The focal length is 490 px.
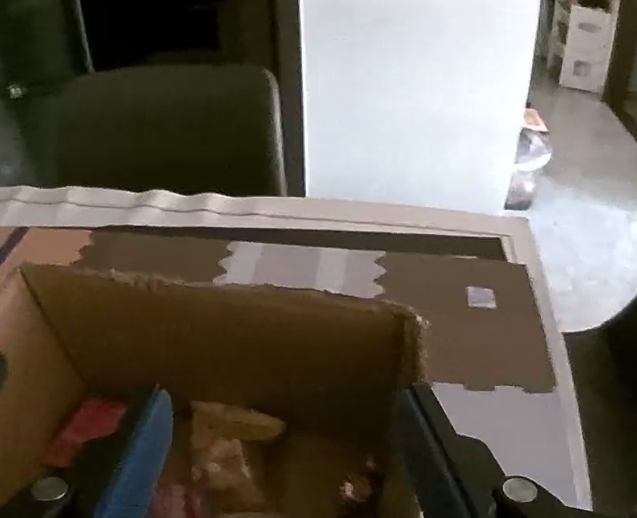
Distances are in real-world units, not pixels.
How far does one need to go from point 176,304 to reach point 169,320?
0.048ft

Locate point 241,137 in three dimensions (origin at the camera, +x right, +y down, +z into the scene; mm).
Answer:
(-105, -170, 666)

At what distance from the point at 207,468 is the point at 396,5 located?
1.134 metres

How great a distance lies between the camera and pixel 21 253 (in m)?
0.509

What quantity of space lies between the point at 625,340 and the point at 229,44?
1384mm

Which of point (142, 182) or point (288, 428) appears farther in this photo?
point (142, 182)

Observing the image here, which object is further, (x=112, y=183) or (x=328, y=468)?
(x=112, y=183)

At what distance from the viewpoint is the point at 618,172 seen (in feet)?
6.987

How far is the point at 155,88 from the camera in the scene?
0.662 metres

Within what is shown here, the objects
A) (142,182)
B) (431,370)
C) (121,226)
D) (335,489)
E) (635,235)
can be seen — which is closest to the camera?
(335,489)

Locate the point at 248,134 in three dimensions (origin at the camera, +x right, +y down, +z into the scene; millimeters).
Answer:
(-95, -172, 664)

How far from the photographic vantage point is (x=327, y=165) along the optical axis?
1.416 m

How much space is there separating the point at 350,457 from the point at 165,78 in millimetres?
583

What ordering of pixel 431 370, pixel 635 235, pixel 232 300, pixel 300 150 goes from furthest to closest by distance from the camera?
pixel 635 235 → pixel 300 150 → pixel 431 370 → pixel 232 300

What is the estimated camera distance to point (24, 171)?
175.2 centimetres

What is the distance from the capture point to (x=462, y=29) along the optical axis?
110.2cm

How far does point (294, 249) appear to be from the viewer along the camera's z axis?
1.685 ft

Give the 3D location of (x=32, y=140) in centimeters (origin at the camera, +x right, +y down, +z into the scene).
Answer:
(-111.1, -46.9, 165.6)

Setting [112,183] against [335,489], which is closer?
[335,489]

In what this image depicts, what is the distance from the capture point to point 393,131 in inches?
51.70

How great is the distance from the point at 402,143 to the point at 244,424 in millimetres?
1150

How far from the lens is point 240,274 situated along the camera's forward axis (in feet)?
1.588

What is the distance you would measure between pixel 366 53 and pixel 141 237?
0.883 metres
